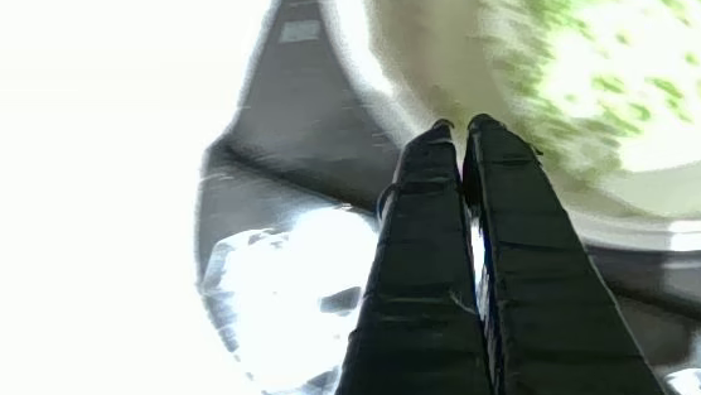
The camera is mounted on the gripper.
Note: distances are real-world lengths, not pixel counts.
The spot at x=677, y=128 to the spot at x=634, y=41, how far?
=> 1.8 in
Where along the depth axis is the spot at x=624, y=124, counting from the camera?
=> 15.0 in
So how far is the spot at x=602, y=5 from the spot at x=624, y=124?
=> 2.3 in
Depth to the spot at x=267, y=343, please.
=> 10.1 in
What is the distance between the camera and the spot at x=618, y=183?
=> 14.9 in
